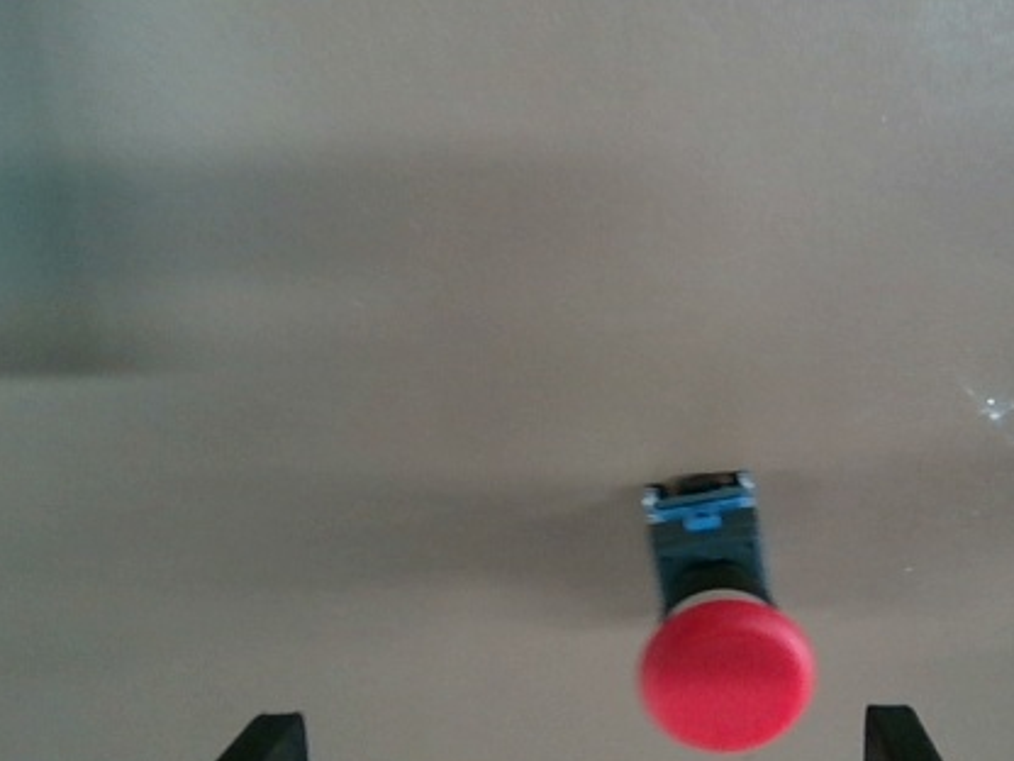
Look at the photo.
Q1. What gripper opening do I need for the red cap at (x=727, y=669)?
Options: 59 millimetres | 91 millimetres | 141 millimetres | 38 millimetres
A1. 38 millimetres

